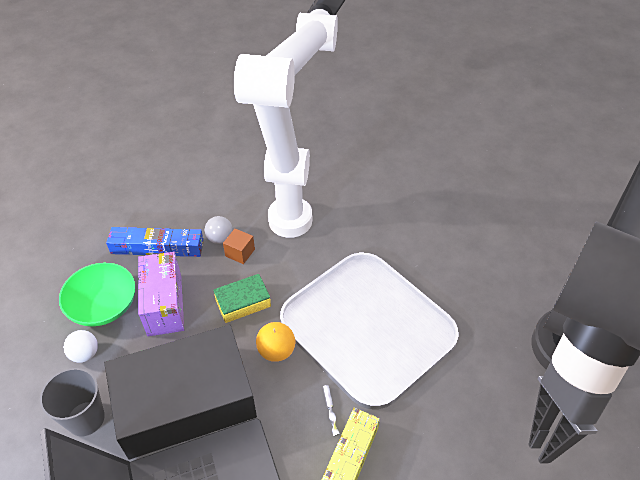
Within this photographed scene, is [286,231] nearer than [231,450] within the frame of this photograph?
No

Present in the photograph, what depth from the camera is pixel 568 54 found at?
1.756 m

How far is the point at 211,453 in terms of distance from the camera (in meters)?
1.038

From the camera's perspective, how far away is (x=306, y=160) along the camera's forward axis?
1.223 meters

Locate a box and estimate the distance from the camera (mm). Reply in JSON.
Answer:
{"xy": [155, 241], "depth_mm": 1289}

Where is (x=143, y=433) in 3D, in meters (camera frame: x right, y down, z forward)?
(-0.273, 0.299, 0.995)

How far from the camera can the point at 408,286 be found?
125.2 cm

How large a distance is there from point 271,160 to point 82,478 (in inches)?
24.12

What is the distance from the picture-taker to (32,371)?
45.13 inches

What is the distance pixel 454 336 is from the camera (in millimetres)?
1186

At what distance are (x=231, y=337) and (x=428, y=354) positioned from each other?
0.355 m

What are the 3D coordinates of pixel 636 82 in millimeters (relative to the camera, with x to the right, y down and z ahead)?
(824, -410, 1676)

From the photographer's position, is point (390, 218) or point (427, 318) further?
point (390, 218)

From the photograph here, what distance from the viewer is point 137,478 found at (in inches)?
39.87

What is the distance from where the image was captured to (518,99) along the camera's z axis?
5.356 ft

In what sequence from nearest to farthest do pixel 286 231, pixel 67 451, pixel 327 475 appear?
pixel 67 451, pixel 327 475, pixel 286 231

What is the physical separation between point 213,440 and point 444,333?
0.454m

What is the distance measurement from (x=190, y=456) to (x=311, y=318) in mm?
329
